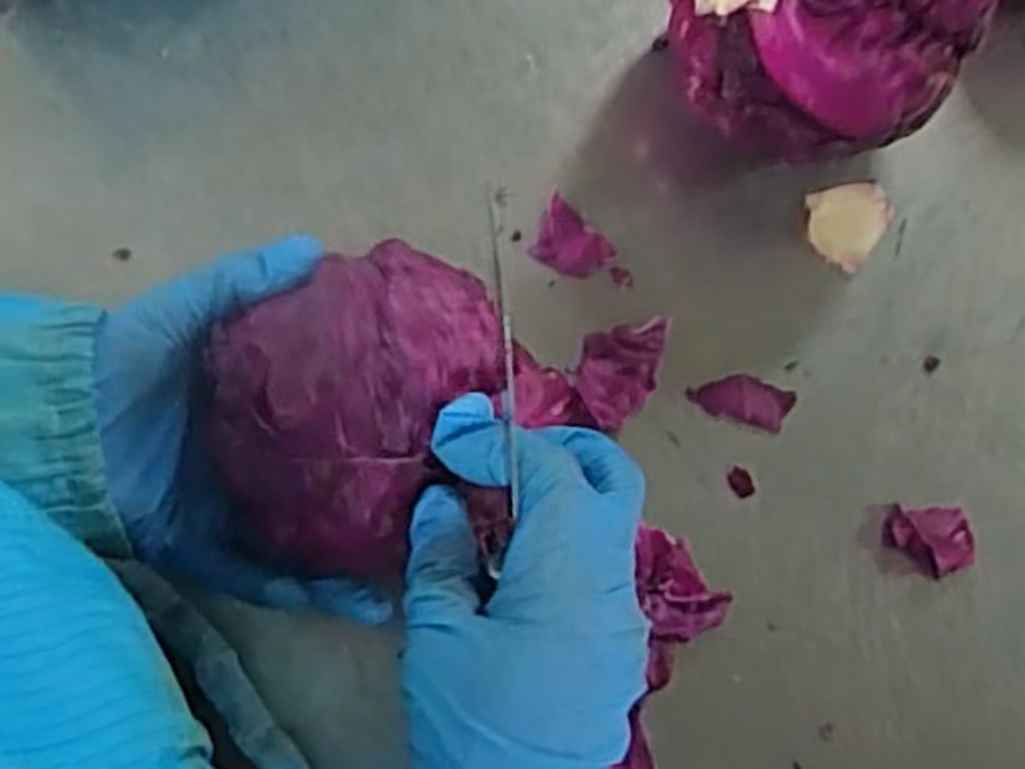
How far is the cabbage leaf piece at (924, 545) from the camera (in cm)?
43.9
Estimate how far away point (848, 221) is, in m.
0.469
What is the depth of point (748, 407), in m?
0.453
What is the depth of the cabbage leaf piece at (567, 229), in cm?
47.0
